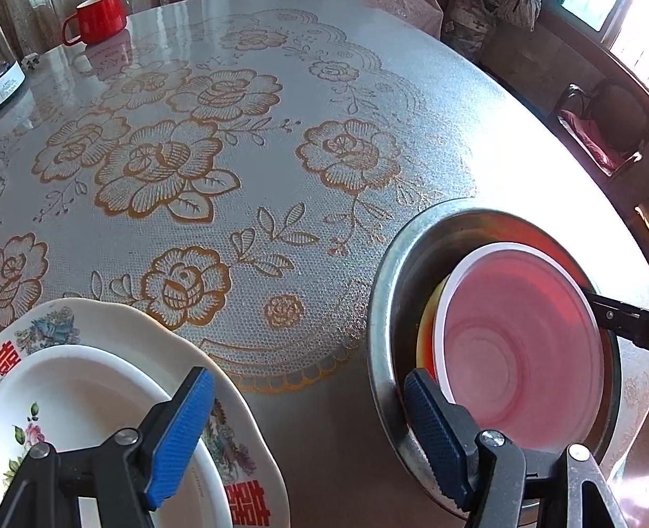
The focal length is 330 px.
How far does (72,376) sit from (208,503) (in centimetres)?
9.0

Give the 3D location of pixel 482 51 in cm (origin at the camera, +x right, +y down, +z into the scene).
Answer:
(123.4, -166.0, 189.8)

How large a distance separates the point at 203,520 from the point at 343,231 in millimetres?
184

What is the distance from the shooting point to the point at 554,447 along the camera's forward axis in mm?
121

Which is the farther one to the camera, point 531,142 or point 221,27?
point 221,27

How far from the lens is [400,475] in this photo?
14.4 centimetres

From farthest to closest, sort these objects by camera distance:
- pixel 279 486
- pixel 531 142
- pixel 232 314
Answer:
1. pixel 531 142
2. pixel 232 314
3. pixel 279 486

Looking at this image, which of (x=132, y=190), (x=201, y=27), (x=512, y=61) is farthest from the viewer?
(x=512, y=61)

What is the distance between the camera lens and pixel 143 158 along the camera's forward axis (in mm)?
230

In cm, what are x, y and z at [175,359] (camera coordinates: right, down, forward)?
(-6.3, 4.0, 12.4)

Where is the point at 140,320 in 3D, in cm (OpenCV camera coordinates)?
(-8.2, 2.4, 12.7)

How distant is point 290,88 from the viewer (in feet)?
0.972

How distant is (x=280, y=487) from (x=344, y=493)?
0.056m

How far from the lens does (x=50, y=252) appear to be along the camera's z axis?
7.01 inches

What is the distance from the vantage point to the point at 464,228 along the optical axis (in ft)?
0.542

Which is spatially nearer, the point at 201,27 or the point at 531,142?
the point at 531,142

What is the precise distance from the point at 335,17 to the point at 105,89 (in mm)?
384

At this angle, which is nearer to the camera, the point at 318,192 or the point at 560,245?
the point at 560,245

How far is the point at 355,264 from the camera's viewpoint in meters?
0.204

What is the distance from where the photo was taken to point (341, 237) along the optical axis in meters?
0.212

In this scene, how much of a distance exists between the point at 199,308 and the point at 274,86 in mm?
242

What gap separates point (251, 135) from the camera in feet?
0.830

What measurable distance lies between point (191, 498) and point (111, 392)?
6.0 centimetres
